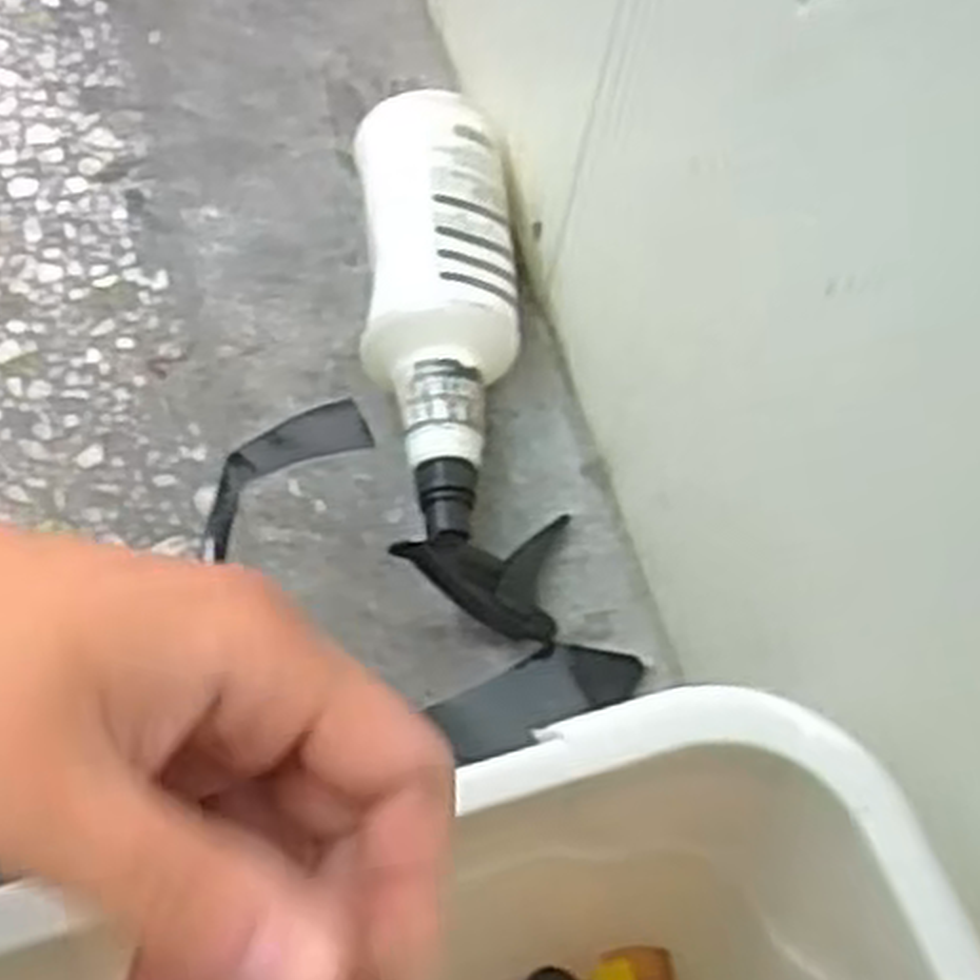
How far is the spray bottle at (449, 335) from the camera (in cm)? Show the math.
Edge pixels: (414, 88), (508, 643)
True span ≈ 30.2 cm
Apparent span = √((508 - 414)² + (643 - 88)²) = 563 px
Focal length ≈ 1370 px
Depth = focal length · true span / apparent span = 1370 · 30.2 / 563 = 73.5 cm
